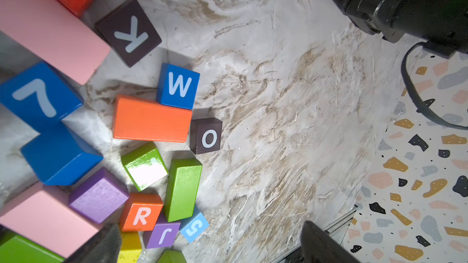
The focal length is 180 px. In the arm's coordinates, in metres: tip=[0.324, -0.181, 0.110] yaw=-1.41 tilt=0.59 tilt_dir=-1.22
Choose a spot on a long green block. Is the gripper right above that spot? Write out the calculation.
Long green block: pixel (185, 169)
Spot straight below the gripper: (159, 161)
Gap right in the picture ≈ 0.025 m
Gap up in the picture ≈ -0.016 m
Picture right, in the arm's axes = (cos(yaw), sin(yaw)) = (cos(-1.41), sin(-1.41)) = (0.160, -0.987)
Picture up, in the arm's axes = (-sin(yaw), cos(yaw)) = (0.987, 0.160)
Move = gap right * picture right + gap up * picture up = 0.025 * (0.160, -0.987) + (-0.016) * (0.987, 0.160) = (-0.012, -0.027) m
Goal = tip + move = (0.324, -0.181) + (-0.012, -0.027) = (0.312, -0.208) m
Length of the move = sqrt((-0.012)^2 + (-0.027)^2) = 0.030 m
Lined up (within 0.02 m)? 0.030 >= 0.02, so no
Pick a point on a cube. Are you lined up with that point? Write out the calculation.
Cube: pixel (101, 194)
Spot straight below the gripper: (159, 161)
Gap right in the picture ≈ -0.047 m
Gap up in the picture ≈ -0.014 m
Picture right, in the arm's axes = (cos(yaw), sin(yaw)) = (cos(-1.41), sin(-1.41)) = (0.160, -0.987)
Picture up, in the arm's axes = (-sin(yaw), cos(yaw)) = (0.987, 0.160)
Move = gap right * picture right + gap up * picture up = -0.047 * (0.160, -0.987) + (-0.014) * (0.987, 0.160) = (-0.021, 0.044) m
Goal = tip + move = (0.324, -0.181) + (-0.021, 0.044) = (0.303, -0.137) m
Length of the move = sqrt((-0.021)^2 + 0.044^2) = 0.049 m
Lined up (within 0.02 m)? 0.049 >= 0.02, so no
